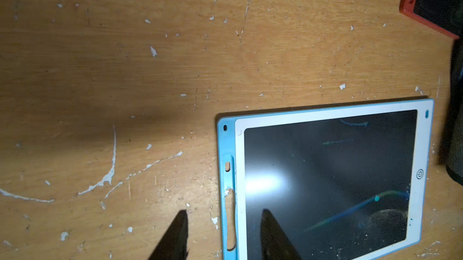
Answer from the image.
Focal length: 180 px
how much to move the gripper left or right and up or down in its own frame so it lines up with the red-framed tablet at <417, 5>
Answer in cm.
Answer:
Move the gripper 22.5cm right and 9.7cm up.
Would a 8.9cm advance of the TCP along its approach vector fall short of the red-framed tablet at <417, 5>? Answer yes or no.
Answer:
Yes
